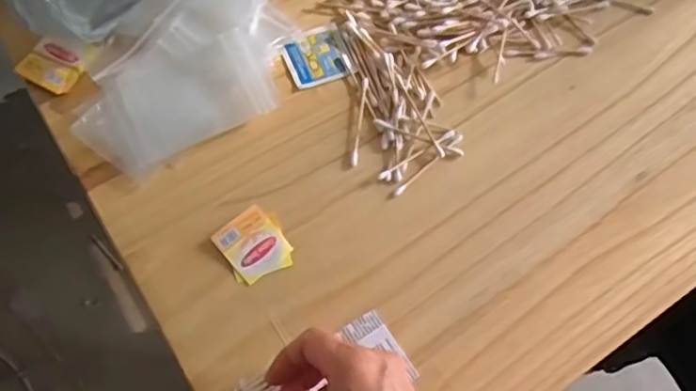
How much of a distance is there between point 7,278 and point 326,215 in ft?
2.091

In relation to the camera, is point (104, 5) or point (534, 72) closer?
point (104, 5)

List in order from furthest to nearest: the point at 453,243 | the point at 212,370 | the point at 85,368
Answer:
1. the point at 85,368
2. the point at 453,243
3. the point at 212,370

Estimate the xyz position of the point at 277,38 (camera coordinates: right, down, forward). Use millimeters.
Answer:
(-54, -121, 481)

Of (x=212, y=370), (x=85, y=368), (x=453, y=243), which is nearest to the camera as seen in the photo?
(x=212, y=370)

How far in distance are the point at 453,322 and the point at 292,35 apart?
0.249 meters

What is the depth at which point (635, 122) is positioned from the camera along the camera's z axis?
483 mm

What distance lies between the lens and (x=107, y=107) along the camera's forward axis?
441mm

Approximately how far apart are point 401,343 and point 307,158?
14.8 centimetres

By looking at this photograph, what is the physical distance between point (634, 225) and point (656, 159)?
0.194ft

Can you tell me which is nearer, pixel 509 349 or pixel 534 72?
pixel 509 349

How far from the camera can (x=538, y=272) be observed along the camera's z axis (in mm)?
432

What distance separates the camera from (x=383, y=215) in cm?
44.2

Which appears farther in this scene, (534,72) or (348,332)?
(534,72)

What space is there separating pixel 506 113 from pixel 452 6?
0.316ft

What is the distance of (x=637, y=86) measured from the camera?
492 mm

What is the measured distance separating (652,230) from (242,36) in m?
0.327

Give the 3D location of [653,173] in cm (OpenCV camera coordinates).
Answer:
(22.8, -1.7, 46.7)

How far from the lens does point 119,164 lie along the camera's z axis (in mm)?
433

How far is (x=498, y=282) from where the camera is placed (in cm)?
42.8

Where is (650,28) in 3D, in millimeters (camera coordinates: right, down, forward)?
(246, -136, 507)

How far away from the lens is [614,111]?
48.4cm

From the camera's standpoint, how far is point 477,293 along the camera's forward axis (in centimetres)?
42.6
